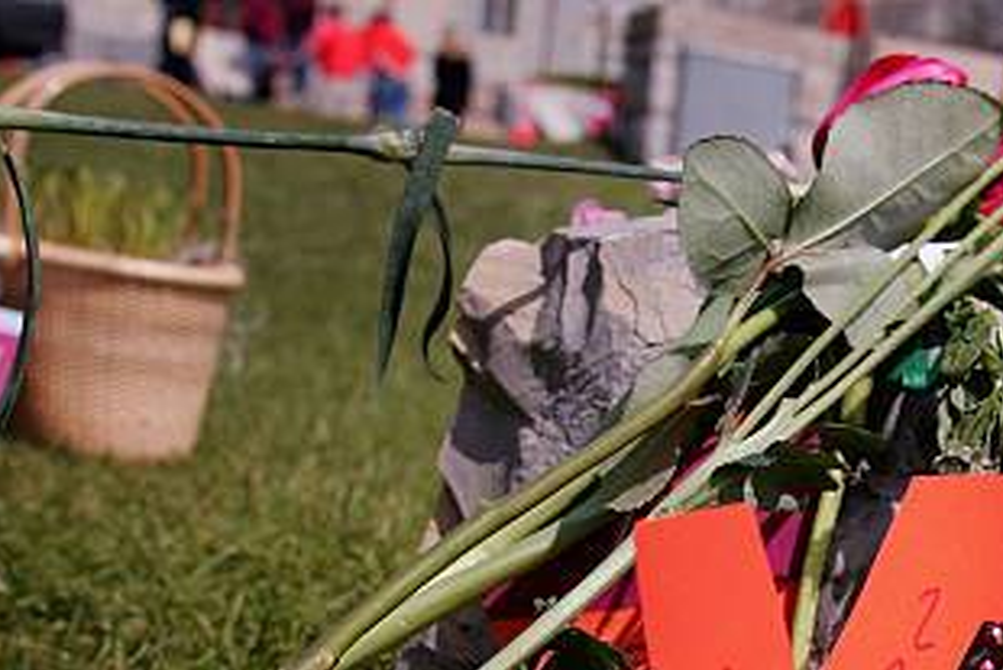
Operator: The green leaf at <412, 228> — depth?
A: 35.9 centimeters
B: 75.8 centimeters
Robot: B
Operator: Farther one, the gray memorial stone or the wicker basket?
A: the wicker basket
B: the gray memorial stone
Robot: A
Operator: I need the length of the wicker basket.
A: 18.1 centimeters
B: 26.4 centimeters
Robot: B
Operator: Roughly how far is the wicker basket at <118, 302> from the gray memorial stone at <645, 299> in the actual scene?
A: 92.0 centimeters
B: 27.9 centimeters
C: 50.7 centimeters
Robot: A
